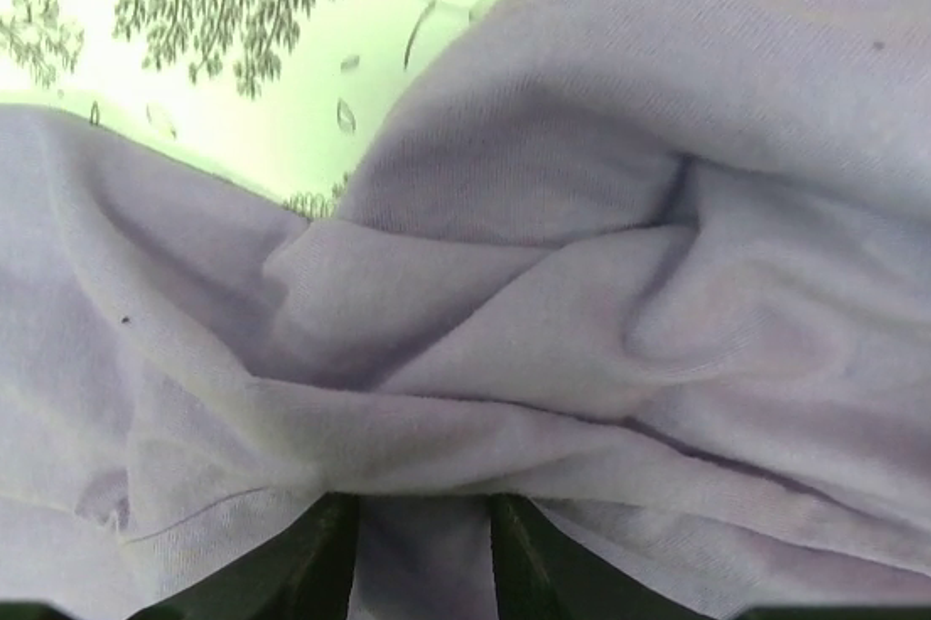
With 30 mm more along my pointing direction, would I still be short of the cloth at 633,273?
no

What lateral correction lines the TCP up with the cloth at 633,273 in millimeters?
40 mm right

